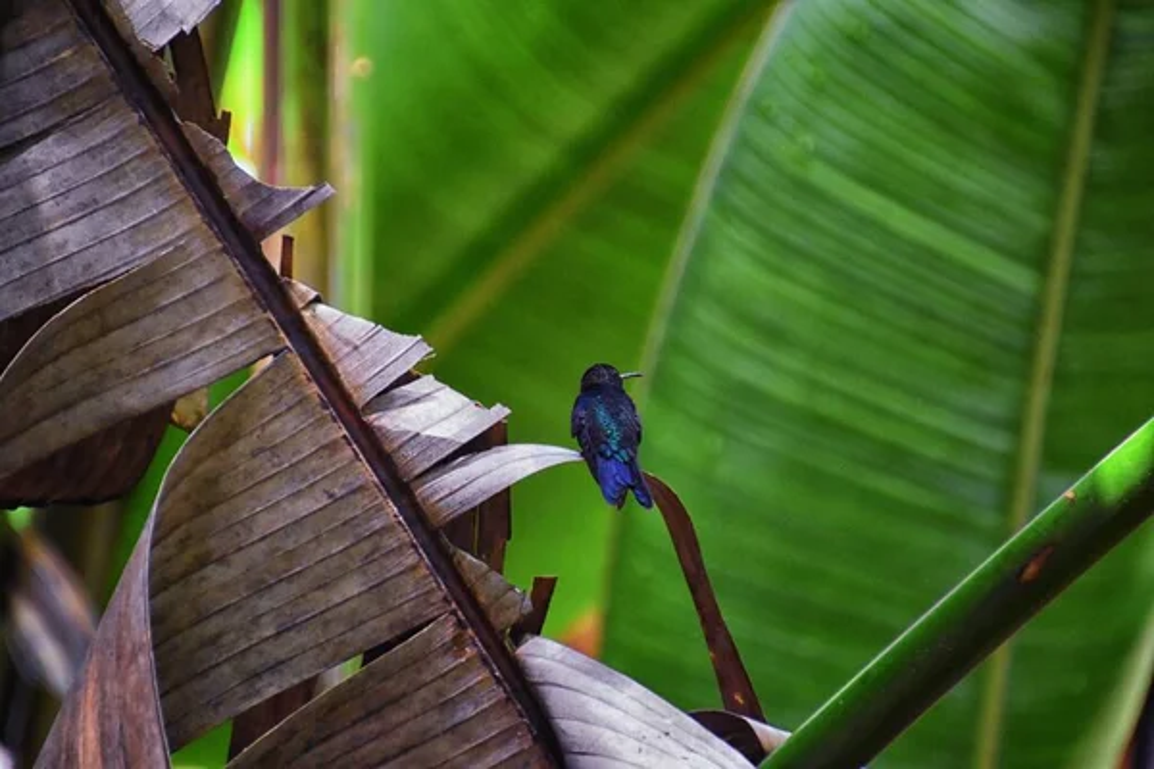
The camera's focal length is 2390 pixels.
(1) Along the viewing direction, how far away is the curled dry leaf at (x=483, y=477) (feet)?
Solution: About 4.7ft
(2) What's the z-distance of the surface at (x=68, y=372) from the camera (feet)?
Solution: About 4.8ft
(3) What's the spatial distance between the surface at (x=68, y=372) and the curled dry leaf at (x=483, y=477) (feet)?
Solution: About 0.9ft
(4) Compare the depth of the surface at (x=185, y=222) and the surface at (x=293, y=8); which is closer to the camera?
Solution: The surface at (x=185, y=222)
